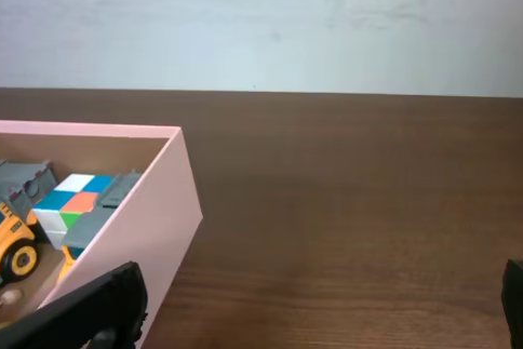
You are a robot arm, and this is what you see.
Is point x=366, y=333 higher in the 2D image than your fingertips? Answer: No.
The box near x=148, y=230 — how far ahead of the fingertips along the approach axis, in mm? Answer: The box near x=148, y=230: 131 mm.
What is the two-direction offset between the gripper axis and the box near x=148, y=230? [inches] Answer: You'd move 4.7 in left and 3.3 in down.
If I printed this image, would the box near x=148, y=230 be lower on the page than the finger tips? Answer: No.
